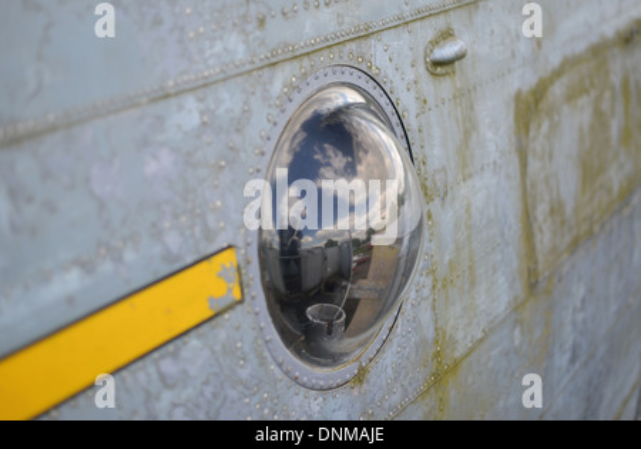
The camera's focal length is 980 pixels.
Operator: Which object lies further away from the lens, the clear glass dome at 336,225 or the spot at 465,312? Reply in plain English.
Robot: Comparing how far the clear glass dome at 336,225 and the spot at 465,312 are from the camera, the farther is the spot at 465,312.
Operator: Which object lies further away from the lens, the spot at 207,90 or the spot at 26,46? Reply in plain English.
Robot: Comparing how far the spot at 207,90 and the spot at 26,46 are from the camera, the farther is the spot at 207,90.
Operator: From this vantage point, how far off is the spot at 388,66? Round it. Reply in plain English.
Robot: In camera coordinates, the spot at 388,66 has a depth of 1.9 metres.
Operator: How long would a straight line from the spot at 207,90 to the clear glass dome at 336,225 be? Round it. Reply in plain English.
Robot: The direct distance between the spot at 207,90 and the clear glass dome at 336,225 works out to 0.3 metres.
